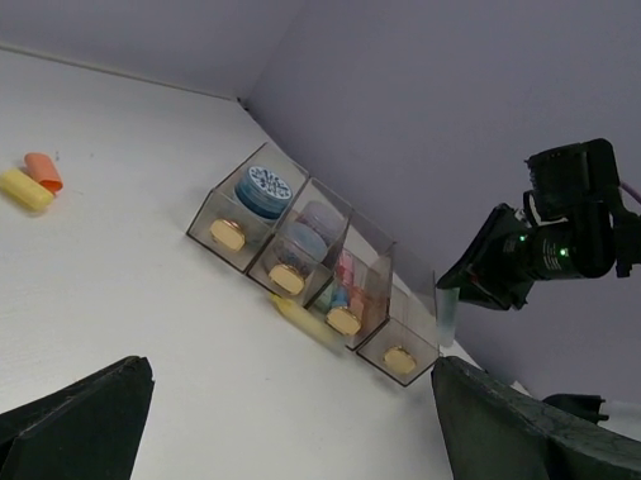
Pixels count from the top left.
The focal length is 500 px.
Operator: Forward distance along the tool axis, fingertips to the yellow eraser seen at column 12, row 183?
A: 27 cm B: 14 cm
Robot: A
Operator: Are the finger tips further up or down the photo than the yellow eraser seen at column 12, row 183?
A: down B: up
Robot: A
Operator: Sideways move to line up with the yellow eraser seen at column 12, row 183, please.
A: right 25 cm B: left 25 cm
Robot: B
